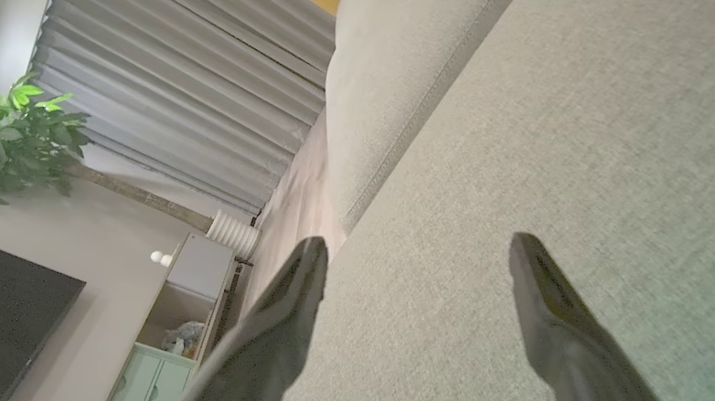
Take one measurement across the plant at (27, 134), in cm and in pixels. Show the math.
Real span ≈ 77.2 cm
Opposite edges: (0, 205), (43, 93)
Apparent span = √((43 − 0)² + (205 − 93)²) = 120 px
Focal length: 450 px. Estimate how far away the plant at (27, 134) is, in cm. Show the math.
Depth = focal length × real span ÷ apparent span = 450 × 77.2 ÷ 120 = 289.5 cm
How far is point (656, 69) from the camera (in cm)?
18.7
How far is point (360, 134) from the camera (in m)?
0.68
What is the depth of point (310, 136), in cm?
357.3
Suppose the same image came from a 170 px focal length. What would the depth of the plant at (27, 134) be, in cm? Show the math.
Depth = focal length × real span ÷ apparent span = 170 × 77.2 ÷ 120 = 109.4 cm
